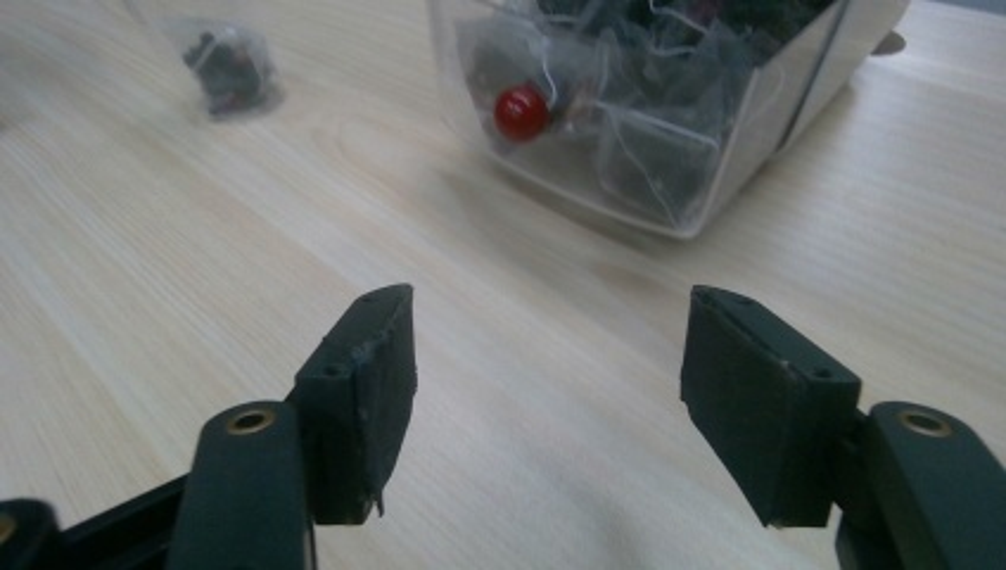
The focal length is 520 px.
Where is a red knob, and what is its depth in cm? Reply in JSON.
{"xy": [523, 112], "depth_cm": 15.8}
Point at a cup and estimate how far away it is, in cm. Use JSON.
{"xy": [224, 65], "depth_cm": 24.7}
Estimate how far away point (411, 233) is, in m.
0.21
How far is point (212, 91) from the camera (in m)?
0.26
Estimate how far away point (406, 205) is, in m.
0.22
